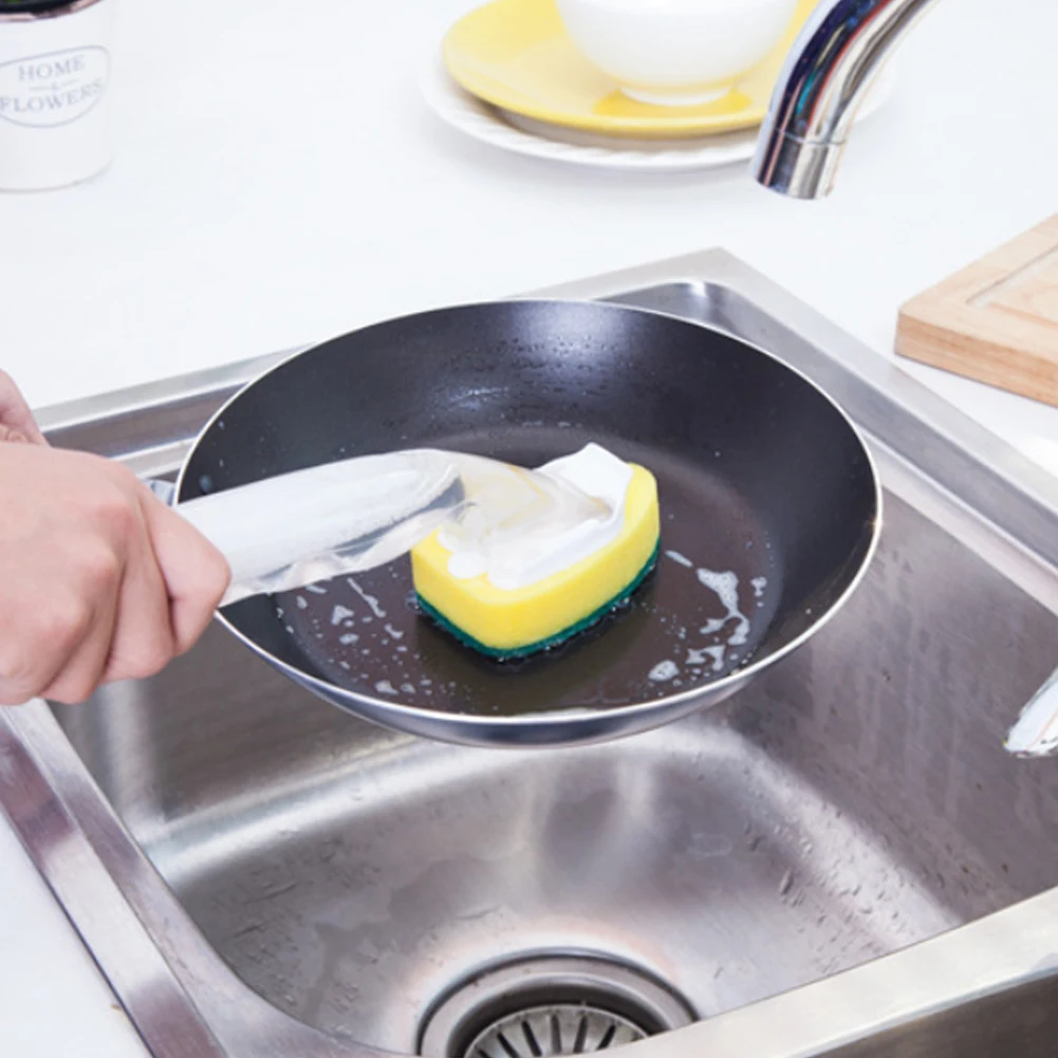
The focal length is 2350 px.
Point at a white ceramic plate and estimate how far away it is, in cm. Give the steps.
Location: (594, 143)
Opposite edges: (428, 105), (873, 111)
Size in the image = sqrt((873 - 428)^2 + (111 - 105)^2) = 445 px
Real size: about 20.4 cm
Depth = focal length * real size / size in the image = 2350 * 20.4 / 445 = 107.7 cm
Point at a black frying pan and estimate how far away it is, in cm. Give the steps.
Location: (533, 411)
Opposite edges: (178, 496), (876, 512)
Size in the image = sqrt((876 - 178)^2 + (512 - 496)^2) = 698 px
Real size: about 25.9 cm
Depth = focal length * real size / size in the image = 2350 * 25.9 / 698 = 87.2 cm
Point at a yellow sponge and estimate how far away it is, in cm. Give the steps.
Location: (548, 595)
Opposite edges: (439, 623), (657, 544)
Size in the image = sqrt((657 - 439)^2 + (623 - 544)^2) = 232 px
Real size: about 8.1 cm
Depth = focal length * real size / size in the image = 2350 * 8.1 / 232 = 82.0 cm
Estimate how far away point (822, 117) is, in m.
0.69
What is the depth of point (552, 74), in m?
1.12
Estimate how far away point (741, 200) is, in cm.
105.9
